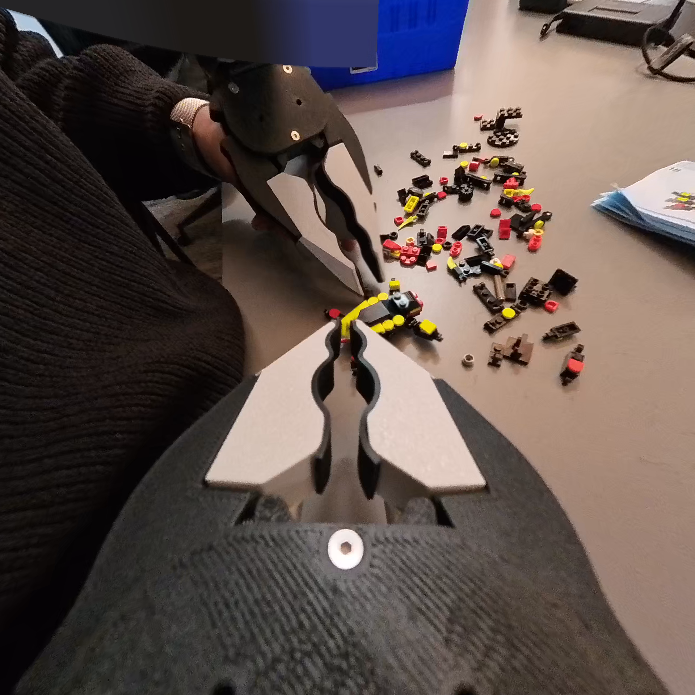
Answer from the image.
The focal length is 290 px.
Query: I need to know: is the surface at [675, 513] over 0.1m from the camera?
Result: yes
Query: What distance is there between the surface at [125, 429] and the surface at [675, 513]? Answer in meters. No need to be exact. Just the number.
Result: 0.28
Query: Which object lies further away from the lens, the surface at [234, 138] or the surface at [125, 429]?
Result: surface at [234, 138]
